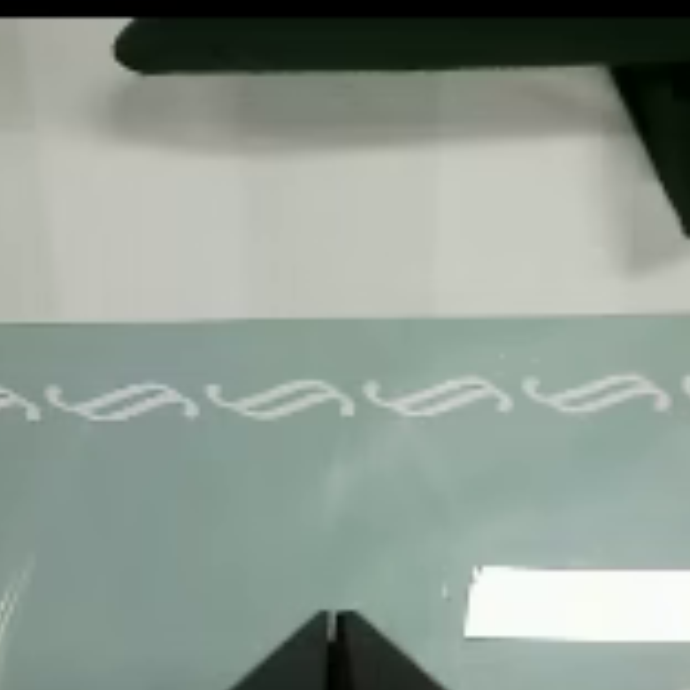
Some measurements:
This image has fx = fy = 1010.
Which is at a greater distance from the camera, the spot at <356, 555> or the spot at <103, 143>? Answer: the spot at <356, 555>
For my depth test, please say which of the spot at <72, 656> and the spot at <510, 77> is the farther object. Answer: the spot at <72, 656>
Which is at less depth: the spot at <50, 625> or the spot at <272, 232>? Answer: the spot at <272, 232>
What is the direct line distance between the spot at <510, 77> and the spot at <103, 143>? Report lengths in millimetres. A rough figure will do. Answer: 86 mm
